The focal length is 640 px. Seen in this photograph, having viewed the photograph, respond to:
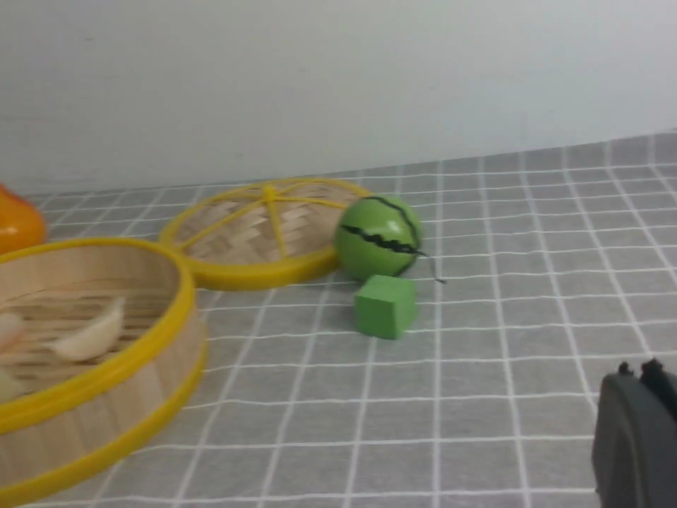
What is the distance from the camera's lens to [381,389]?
0.427 m

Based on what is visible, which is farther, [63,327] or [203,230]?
[203,230]

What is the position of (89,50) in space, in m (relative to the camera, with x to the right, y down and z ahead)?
(-0.272, -0.224, 0.735)

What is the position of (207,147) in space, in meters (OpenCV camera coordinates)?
(-0.155, -0.127, 0.781)

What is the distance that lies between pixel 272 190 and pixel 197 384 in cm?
24.6

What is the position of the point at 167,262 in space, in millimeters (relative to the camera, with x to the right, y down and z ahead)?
(-132, 6, 508)

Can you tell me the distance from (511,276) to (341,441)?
8.72 inches

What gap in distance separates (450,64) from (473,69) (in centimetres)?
2.6

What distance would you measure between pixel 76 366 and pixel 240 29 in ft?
1.353

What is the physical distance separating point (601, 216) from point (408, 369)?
0.286m

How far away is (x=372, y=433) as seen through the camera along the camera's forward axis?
39.3cm

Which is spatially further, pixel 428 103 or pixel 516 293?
pixel 428 103

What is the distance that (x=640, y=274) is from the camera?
20.01 inches

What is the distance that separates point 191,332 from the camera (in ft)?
1.475

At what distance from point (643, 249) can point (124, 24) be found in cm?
57.7

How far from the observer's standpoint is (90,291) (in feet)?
1.780

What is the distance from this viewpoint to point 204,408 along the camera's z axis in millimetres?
436

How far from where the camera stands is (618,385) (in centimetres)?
9.9

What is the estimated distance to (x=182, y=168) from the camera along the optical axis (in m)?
0.799

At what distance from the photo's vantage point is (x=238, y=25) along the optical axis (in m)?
0.702

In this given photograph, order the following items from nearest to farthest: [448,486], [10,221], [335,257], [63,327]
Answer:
[448,486] → [63,327] → [335,257] → [10,221]

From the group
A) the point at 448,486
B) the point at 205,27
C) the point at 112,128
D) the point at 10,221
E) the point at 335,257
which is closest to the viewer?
the point at 448,486

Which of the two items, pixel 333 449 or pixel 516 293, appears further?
pixel 516 293
